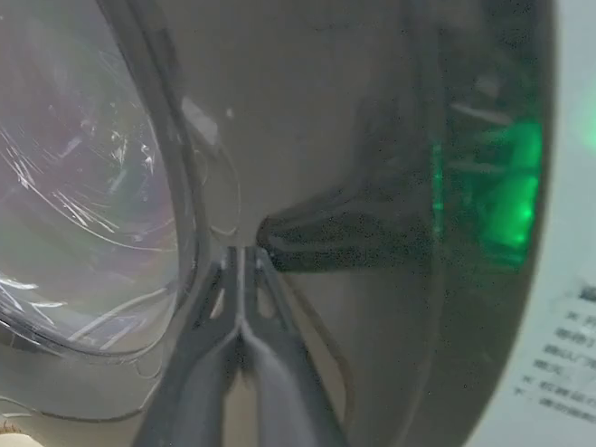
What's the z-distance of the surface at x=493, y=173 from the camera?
Around 0.091 m.
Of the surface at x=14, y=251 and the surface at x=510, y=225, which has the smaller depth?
The surface at x=510, y=225.
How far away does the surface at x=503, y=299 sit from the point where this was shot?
Around 0.113 m.
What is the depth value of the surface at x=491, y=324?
Around 0.114 m.
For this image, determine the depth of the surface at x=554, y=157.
Around 0.096 m.
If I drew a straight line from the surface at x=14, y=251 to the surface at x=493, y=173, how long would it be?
Around 0.304 m.
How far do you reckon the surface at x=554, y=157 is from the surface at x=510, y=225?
Around 0.016 m.
